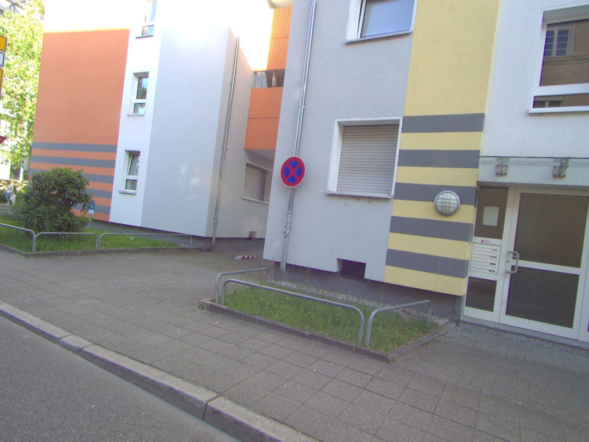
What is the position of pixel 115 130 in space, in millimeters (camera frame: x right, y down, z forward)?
(-6807, -3290, 13883)

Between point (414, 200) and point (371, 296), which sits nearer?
point (414, 200)

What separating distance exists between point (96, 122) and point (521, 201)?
576 inches

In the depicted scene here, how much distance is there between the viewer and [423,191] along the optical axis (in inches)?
238

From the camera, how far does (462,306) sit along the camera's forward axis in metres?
5.79

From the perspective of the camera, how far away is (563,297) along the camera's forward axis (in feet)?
17.6

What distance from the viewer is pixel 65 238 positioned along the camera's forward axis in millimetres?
9328

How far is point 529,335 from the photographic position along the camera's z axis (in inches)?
207

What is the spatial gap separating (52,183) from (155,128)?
478 centimetres

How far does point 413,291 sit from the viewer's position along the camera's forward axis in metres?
6.18

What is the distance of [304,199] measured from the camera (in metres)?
7.17

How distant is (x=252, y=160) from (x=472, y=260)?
9511mm

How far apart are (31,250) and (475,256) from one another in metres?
9.24

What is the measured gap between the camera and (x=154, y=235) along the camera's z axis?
13.0 metres

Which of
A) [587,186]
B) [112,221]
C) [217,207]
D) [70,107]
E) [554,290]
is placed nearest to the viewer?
[587,186]

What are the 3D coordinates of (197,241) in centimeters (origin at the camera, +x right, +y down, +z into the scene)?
(-326, 68, 1221)

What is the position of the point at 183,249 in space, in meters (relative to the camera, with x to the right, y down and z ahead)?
(-3.48, 0.86, 11.42)

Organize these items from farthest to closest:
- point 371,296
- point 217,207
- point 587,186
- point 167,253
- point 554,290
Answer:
point 217,207 → point 167,253 → point 371,296 → point 554,290 → point 587,186

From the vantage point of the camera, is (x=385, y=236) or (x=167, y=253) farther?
(x=167, y=253)

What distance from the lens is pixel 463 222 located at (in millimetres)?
5742

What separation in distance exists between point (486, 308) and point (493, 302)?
145mm

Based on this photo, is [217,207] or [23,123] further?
[23,123]

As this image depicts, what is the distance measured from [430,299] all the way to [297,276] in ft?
8.49
